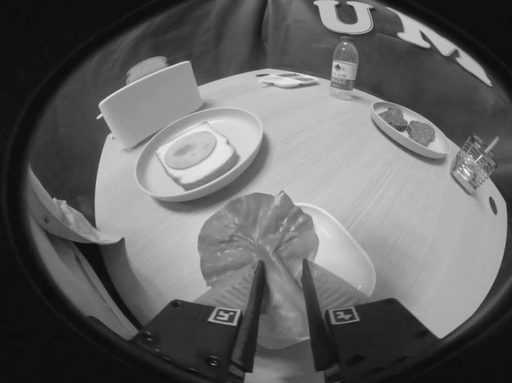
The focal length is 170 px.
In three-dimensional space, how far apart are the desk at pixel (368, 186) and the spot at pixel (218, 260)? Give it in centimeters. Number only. 20.5
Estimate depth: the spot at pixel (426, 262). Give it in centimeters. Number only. 11.7
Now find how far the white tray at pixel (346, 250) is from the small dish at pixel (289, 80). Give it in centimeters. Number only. 54.8
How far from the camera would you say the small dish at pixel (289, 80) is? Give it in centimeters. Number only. 43.4
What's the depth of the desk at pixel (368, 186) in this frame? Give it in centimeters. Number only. 19.6
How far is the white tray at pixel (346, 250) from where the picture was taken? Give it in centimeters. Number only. 14.5
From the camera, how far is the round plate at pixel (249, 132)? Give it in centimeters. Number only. 26.7
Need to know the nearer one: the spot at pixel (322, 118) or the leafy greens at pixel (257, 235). leafy greens at pixel (257, 235)
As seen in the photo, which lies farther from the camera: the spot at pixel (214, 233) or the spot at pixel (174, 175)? spot at pixel (174, 175)
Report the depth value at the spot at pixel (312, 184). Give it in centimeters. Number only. 21.2
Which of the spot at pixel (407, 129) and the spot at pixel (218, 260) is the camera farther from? spot at pixel (407, 129)
